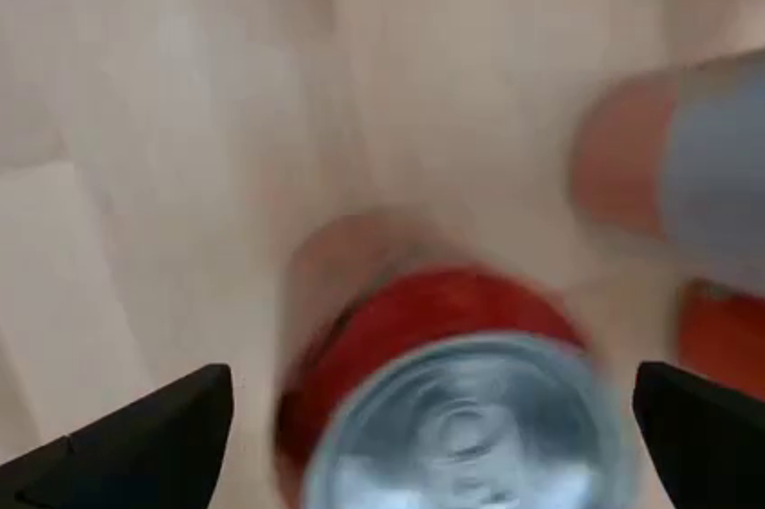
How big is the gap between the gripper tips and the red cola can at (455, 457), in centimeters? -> Around 2.6 centimeters to the red cola can at (455, 457).
